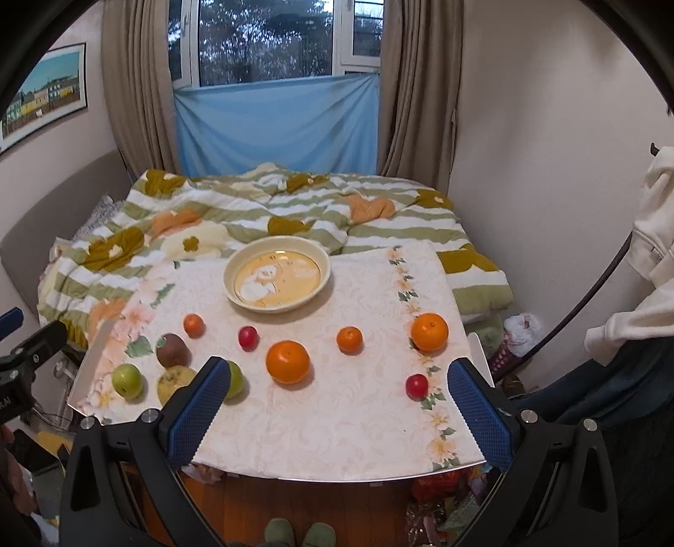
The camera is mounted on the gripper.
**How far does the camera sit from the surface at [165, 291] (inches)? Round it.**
Roughly 18 inches from the viewpoint.

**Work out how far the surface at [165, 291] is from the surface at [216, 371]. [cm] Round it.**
roughly 47 centimetres

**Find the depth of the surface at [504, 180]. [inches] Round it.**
Its depth is about 33 inches.

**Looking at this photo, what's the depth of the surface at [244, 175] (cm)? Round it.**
The surface at [244, 175] sits about 128 centimetres away.

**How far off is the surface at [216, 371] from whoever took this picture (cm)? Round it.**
Looks like 9 centimetres.

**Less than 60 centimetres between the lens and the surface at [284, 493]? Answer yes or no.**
no

